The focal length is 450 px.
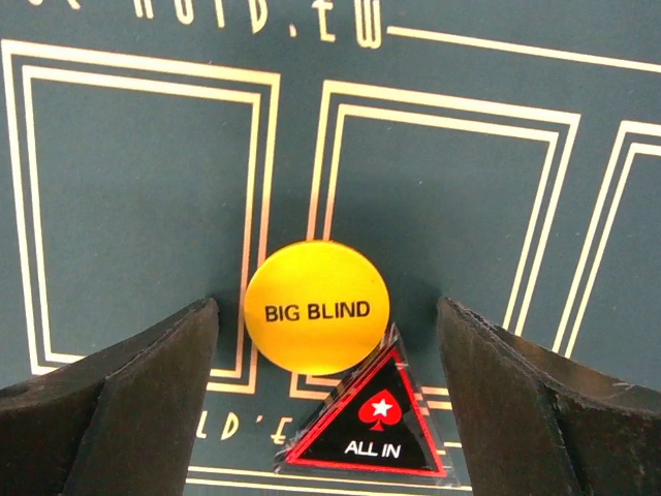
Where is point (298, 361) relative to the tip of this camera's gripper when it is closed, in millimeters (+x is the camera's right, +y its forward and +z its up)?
(-8, 1, -10)

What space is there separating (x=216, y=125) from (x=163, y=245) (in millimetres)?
42

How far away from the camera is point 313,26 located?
126mm

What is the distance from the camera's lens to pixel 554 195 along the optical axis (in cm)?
14.3

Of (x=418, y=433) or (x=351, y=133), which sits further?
(x=418, y=433)

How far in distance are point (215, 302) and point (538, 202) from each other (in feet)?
0.359

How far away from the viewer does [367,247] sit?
0.146 m

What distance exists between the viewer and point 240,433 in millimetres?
165

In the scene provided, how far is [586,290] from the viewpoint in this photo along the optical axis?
153mm

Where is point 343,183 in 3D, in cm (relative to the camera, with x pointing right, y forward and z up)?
(0.4, 14.0, 2.0)

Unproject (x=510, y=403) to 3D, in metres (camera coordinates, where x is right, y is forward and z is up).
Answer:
(0.036, 0.088, -0.031)

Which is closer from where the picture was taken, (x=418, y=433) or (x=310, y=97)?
(x=310, y=97)

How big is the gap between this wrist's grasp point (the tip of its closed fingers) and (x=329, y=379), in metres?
0.023

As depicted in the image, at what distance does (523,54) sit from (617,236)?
6.7 cm

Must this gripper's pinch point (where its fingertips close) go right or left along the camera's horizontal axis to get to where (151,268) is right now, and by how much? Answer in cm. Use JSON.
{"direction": "left", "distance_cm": 5.5}

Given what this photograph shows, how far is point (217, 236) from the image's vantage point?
0.468ft

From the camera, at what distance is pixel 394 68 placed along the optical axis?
0.427ft

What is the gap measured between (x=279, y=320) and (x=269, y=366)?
23 mm

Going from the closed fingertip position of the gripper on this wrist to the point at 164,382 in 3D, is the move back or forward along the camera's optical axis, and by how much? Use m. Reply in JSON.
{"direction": "back", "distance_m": 0.046}

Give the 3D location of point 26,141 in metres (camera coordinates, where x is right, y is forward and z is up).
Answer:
(-0.091, 0.132, 0.032)

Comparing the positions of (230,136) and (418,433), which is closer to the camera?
(230,136)

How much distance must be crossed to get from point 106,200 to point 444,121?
10.6cm

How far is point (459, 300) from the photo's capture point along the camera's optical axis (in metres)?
0.153

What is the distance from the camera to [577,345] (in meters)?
0.160

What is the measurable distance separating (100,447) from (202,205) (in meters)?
0.081
